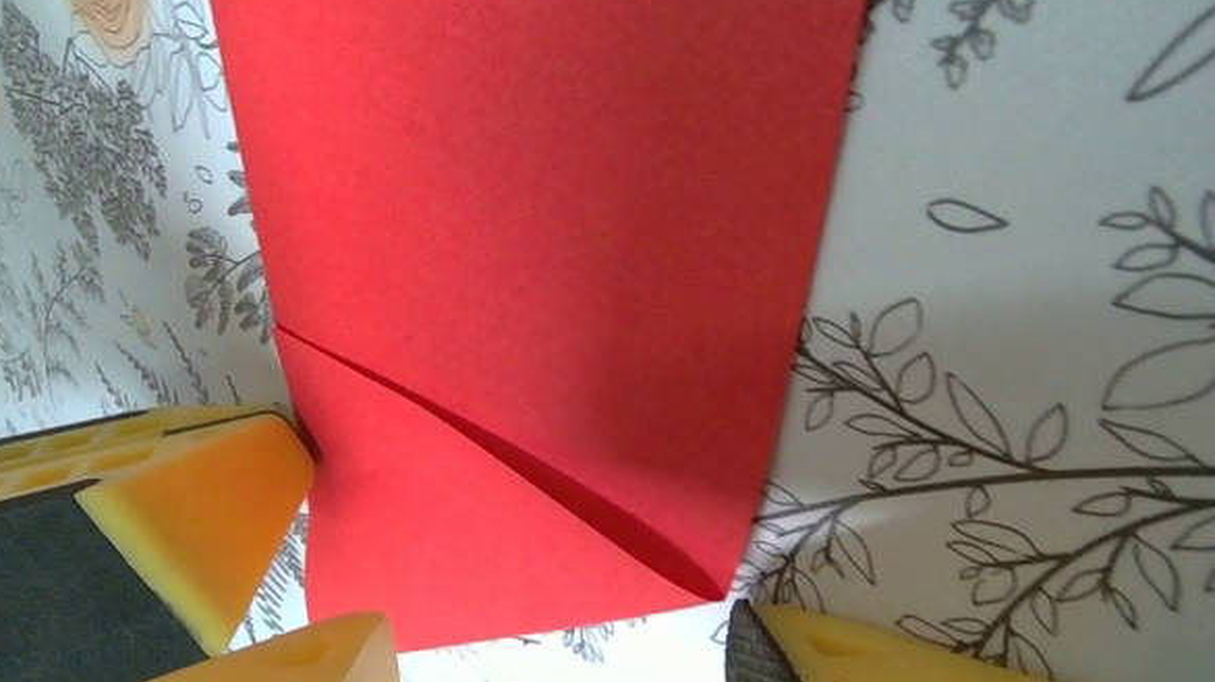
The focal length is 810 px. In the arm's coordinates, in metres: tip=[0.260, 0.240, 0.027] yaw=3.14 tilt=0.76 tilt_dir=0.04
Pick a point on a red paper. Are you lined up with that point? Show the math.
Red paper: pixel (540, 71)
Going straight down, the gripper lands at: (647, 575)
Error right in the picture ≈ -0.016 m
Error up in the picture ≈ 0.060 m
Picture right, in the arm's axes = (cos(yaw), sin(yaw)) = (cos(3.14), sin(3.14)) = (-1.000, 0.002)
Picture up, in the arm's axes = (-sin(yaw), cos(yaw)) = (-0.002, -1.000)
Move = error right × picture right + error up × picture up = -0.016 × (-1.000, 0.002) + 0.060 × (-0.002, -1.000) = (0.016, -0.060) m
Goal = tip + move = (0.260, 0.240) + (0.016, -0.060) = (0.276, 0.180) m
Distance to move = √(0.016² + (-0.060)²) = 0.062 m
Lined up (within 0.02 m)? 0.062 ≥ 0.02, so no
